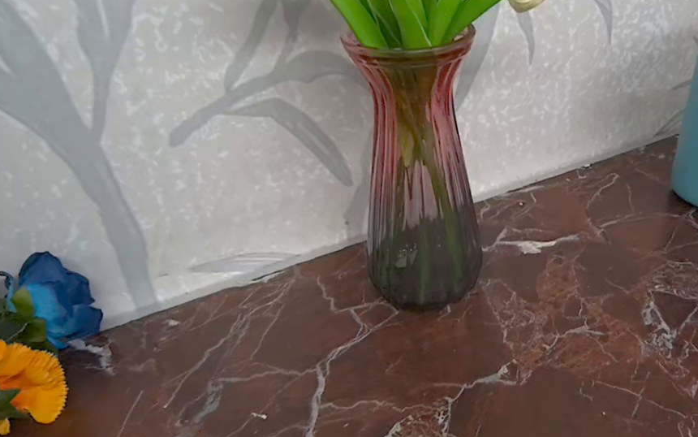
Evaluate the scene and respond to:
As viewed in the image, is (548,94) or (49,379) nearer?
(49,379)

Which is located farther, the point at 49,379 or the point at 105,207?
the point at 105,207

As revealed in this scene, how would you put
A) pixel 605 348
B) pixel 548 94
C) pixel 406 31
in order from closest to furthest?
pixel 406 31
pixel 605 348
pixel 548 94

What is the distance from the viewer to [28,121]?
49.1 cm

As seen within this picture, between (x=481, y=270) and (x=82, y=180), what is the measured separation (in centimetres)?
34.9

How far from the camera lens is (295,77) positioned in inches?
21.26

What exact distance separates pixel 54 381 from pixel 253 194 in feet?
0.683

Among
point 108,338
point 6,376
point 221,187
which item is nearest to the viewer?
point 6,376

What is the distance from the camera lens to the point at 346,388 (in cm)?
42.5

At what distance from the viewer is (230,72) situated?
52.0cm

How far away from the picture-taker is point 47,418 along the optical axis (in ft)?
1.484

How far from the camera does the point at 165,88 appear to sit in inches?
20.05

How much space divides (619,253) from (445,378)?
22.1 cm

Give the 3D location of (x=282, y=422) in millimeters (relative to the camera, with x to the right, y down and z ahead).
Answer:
(-40, 132, 411)

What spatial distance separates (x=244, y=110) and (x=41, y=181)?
0.163m

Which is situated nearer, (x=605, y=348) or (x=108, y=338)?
(x=605, y=348)

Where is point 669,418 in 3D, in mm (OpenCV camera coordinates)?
(221, 130, 342)

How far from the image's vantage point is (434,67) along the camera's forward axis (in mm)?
380

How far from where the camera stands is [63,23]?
1.541ft

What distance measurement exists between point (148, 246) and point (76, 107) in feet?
0.423

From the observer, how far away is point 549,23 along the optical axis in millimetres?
601

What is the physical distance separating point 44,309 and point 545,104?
53.2 centimetres

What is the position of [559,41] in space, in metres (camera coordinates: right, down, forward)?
(0.255, -0.201, 0.613)
